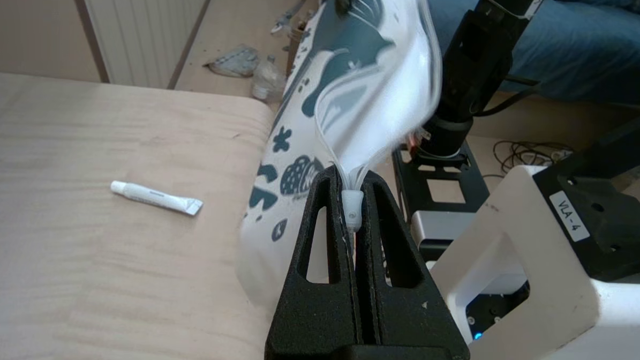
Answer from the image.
### At what distance from the camera does the tiny slim white toiletry tube at pixel (157, 197) appear?
A: 5 centimeters
B: 8 centimeters
C: 28 centimeters
D: 15 centimeters
C

### Please tell me the depth of point (141, 254) as seen from the camera.
A: 26 centimeters
B: 17 centimeters
A

### Order point (136, 119) and point (464, 218) by distance to the camera: which is closest?
A: point (136, 119)
B: point (464, 218)
A

### Tell me how far into the scene point (70, 291) sits, measured from the camera.
A: 108 centimeters
B: 23 centimeters
C: 50 centimeters
B

### In this picture, how far from the camera is point (182, 14)?
A: 532 centimeters
B: 93 centimeters
C: 298 centimeters
D: 166 centimeters
D

### Point (209, 87) closer than 84 centimeters to the lens?
A: No
B: Yes
A

### Give me the range from the camera to point (106, 162).
A: 31 centimeters
B: 62 centimeters
A

### Now find how far the tiny slim white toiletry tube at pixel (157, 197) is from point (464, 218).
A: 44 centimeters
B: 78 centimeters
A

